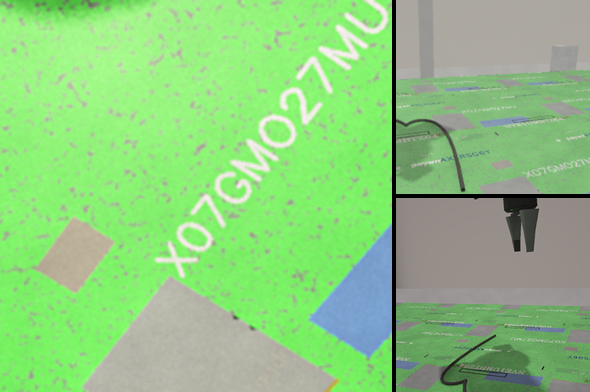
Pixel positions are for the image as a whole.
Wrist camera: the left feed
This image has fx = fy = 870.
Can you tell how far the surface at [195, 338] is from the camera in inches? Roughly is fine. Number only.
14
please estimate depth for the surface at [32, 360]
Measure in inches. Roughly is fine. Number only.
14
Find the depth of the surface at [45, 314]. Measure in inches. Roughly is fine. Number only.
14
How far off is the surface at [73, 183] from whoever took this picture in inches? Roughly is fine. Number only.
13
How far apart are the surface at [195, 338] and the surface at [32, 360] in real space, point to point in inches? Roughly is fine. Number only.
3
